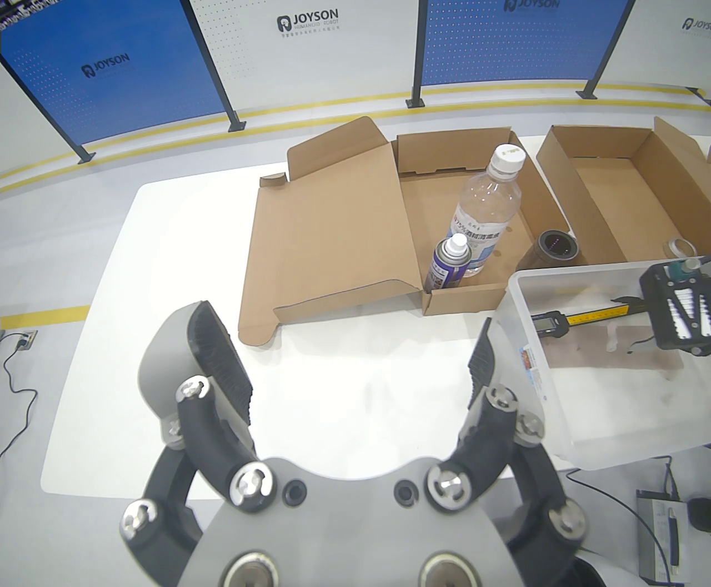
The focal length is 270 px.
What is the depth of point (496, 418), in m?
0.08
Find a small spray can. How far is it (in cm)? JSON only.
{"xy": [452, 253], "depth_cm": 30.3}
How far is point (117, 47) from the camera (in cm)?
162.5
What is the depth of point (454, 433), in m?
0.31
